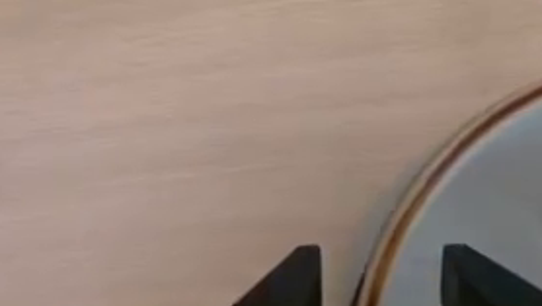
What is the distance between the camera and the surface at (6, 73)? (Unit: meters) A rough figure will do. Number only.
0.22
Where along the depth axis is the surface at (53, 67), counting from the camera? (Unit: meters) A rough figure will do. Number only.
0.22
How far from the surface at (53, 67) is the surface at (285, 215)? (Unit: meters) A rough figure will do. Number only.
0.09
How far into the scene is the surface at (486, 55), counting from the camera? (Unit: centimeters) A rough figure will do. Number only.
22
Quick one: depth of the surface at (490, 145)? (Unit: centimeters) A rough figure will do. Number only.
10
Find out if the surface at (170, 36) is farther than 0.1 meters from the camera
yep
